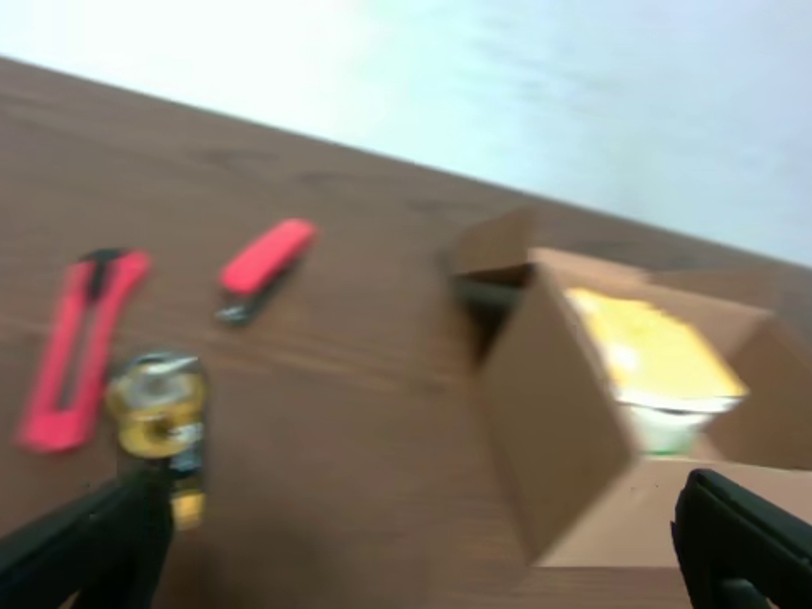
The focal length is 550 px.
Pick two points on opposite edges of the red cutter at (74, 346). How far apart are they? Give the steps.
Physical size ≈ 3.1 cm
Edges: (49, 337), (106, 357)
Size in the image = √((106 - 49)² + (357 - 337)²) = 60 px
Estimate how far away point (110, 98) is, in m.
0.506
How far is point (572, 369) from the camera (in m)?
0.275
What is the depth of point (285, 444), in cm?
28.8
